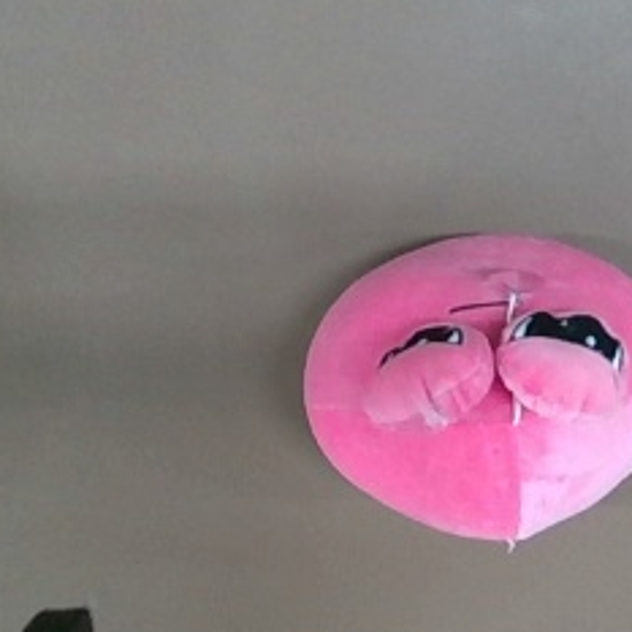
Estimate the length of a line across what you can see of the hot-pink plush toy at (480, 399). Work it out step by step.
Real span: about 15.3 cm
Opposite edges: (420, 521), (558, 245)
Span in the image = sqrt((558 - 420)^2 + (521 - 245)^2) = 309 px
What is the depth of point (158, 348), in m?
0.61
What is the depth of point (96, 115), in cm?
58.8
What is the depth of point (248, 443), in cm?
62.1
